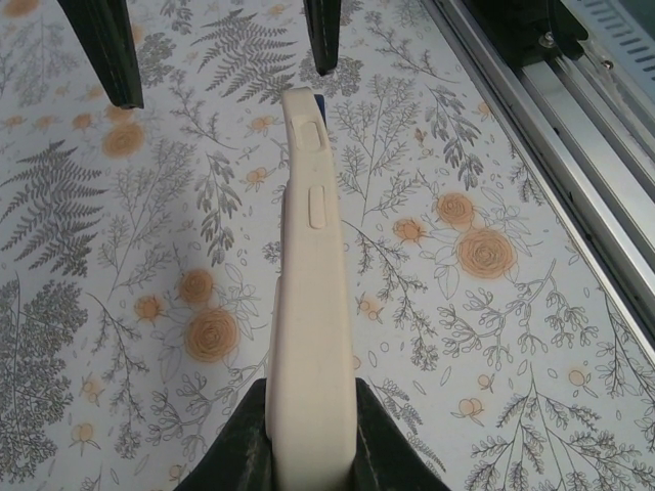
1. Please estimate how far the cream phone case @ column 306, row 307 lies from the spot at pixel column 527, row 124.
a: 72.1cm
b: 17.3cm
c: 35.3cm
c
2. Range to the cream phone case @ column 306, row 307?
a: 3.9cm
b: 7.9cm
b
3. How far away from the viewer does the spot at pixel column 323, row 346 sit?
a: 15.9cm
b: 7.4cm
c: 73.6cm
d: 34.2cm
b
